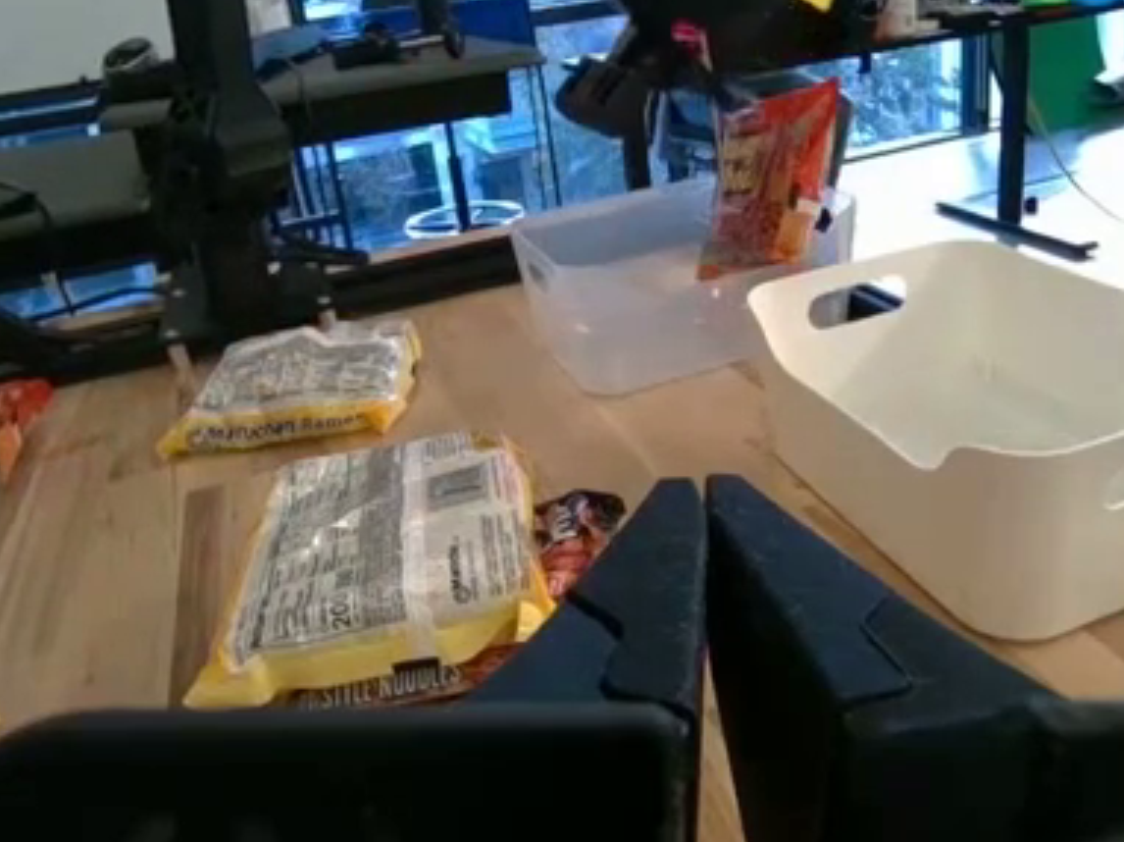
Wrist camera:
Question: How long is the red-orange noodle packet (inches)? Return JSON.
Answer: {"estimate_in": 4.3}

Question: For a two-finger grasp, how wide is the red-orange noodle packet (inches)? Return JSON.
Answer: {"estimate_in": 2.6}

